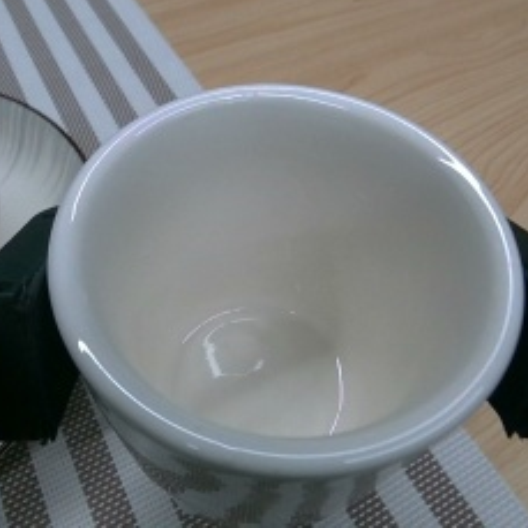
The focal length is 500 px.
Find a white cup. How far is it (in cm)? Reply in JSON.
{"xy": [289, 291], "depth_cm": 12.4}
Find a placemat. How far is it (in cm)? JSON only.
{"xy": [47, 38], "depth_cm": 28.0}
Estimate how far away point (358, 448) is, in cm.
6.1
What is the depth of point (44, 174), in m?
0.198
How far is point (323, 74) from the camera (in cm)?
26.6
